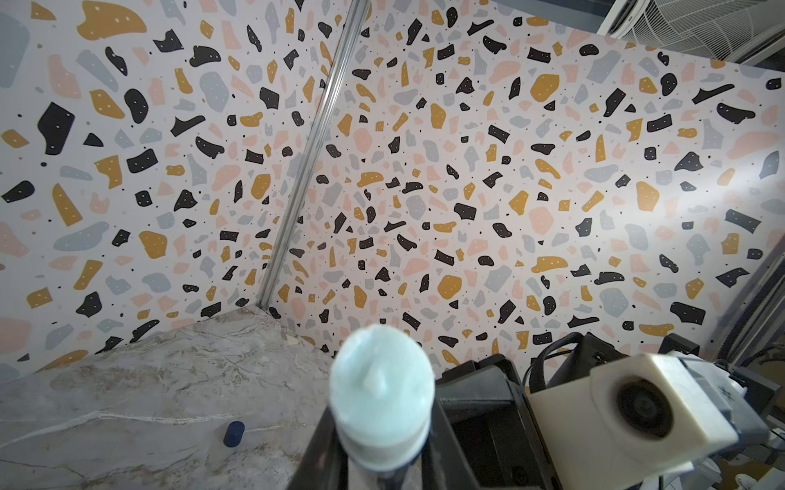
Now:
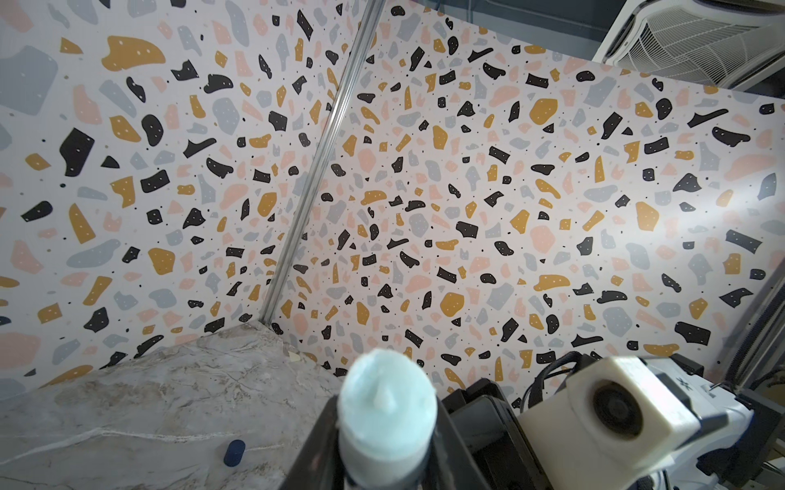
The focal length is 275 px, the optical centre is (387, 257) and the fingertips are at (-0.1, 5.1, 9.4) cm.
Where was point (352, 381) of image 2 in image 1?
[344, 357]
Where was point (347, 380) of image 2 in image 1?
[339, 357]
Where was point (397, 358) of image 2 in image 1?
[394, 335]
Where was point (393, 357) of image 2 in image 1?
[390, 334]
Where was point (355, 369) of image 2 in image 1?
[347, 345]
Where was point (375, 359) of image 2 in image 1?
[371, 335]
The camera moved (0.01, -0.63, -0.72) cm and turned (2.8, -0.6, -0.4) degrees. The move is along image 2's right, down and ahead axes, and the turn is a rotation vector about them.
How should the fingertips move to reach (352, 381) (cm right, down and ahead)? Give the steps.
Match in image 1: (344, 357)
Lens distortion: small, but non-square pixels can throw off triangulation
Depth by eye ≈ 7.5 cm
Right of the camera ≈ -0.9 cm
Down from the camera ≈ 3.1 cm
Offset = (right, down, depth) - fingertips = (-0.9, 3.1, 7.5) - (-0.1, 5.1, 9.4) = (-0.8, -2.0, -1.9) cm
If I closed now, would that point be between the fingertips? no
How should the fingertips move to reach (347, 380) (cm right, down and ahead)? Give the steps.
Match in image 1: (339, 357)
Lens distortion: small, but non-square pixels can throw off triangulation
Depth by eye ≈ 7.6 cm
Right of the camera ≈ -1.1 cm
Down from the camera ≈ 3.1 cm
Offset = (right, down, depth) - fingertips = (-1.1, 3.1, 7.6) - (-0.1, 5.1, 9.4) = (-1.0, -2.0, -1.8) cm
If I closed now, would that point be between the fingertips? no
